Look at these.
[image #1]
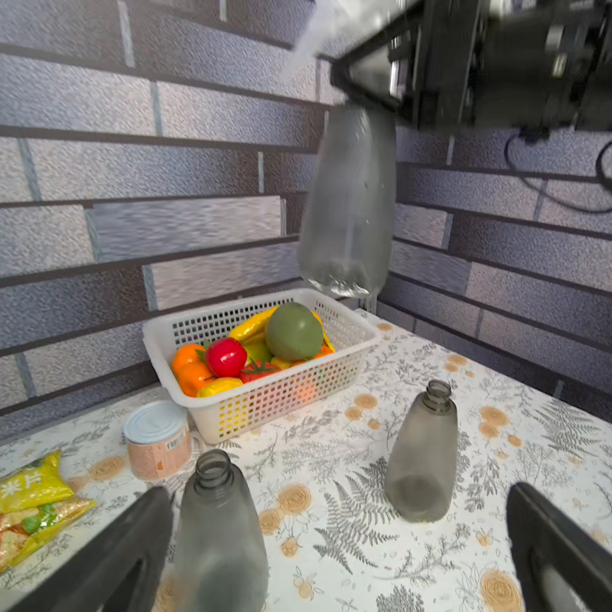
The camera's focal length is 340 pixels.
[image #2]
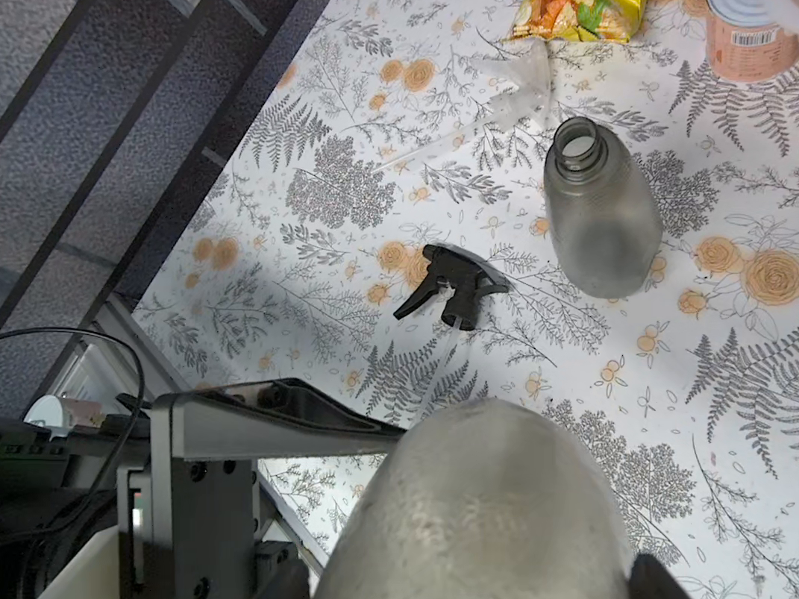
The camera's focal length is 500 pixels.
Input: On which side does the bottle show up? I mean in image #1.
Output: Right
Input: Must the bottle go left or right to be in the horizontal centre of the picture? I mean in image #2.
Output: Left
